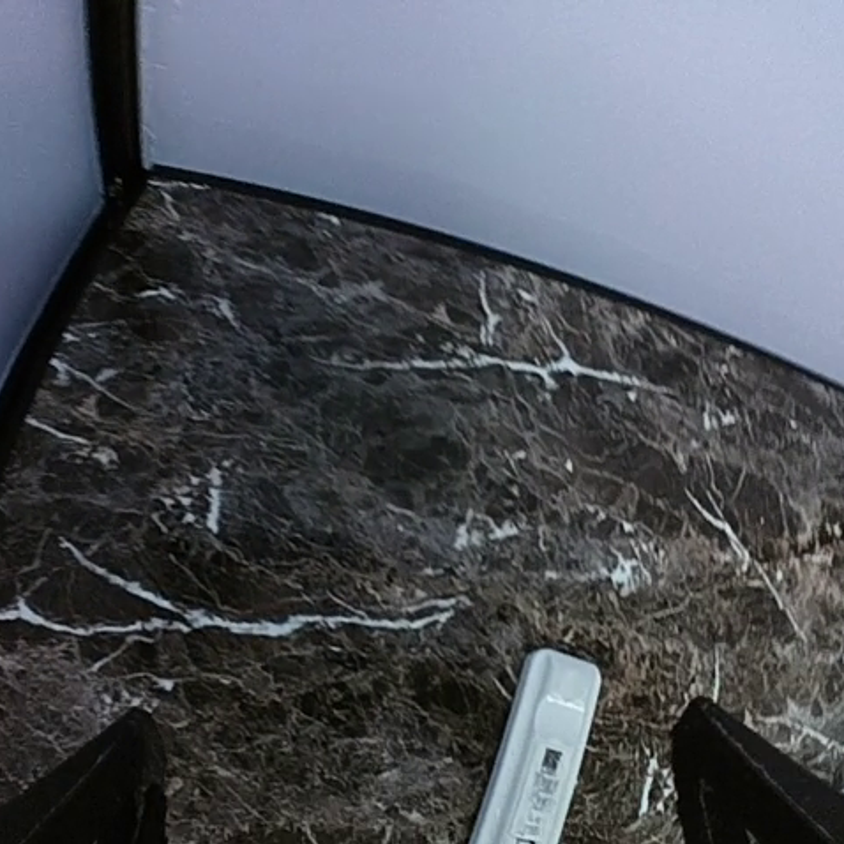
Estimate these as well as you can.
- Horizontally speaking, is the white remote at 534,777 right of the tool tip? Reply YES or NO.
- YES
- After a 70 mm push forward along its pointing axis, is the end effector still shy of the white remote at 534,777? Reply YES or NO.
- YES
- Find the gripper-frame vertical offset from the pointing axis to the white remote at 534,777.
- down by 200 mm
